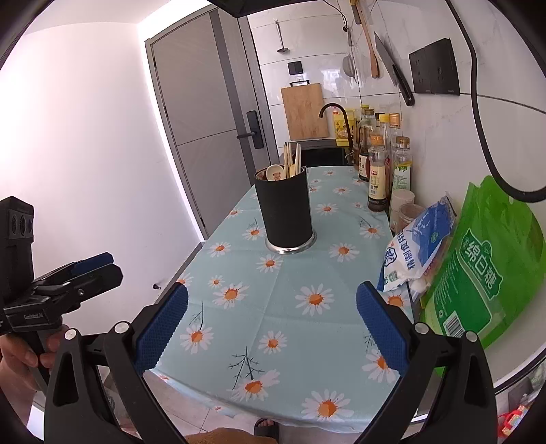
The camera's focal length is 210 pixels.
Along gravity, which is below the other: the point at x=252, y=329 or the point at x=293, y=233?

The point at x=252, y=329.

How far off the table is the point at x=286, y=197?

5 in.

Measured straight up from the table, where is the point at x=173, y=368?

0 in.

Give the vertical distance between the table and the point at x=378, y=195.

2 in.

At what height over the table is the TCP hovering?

7 in.

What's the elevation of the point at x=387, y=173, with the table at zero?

4 in.

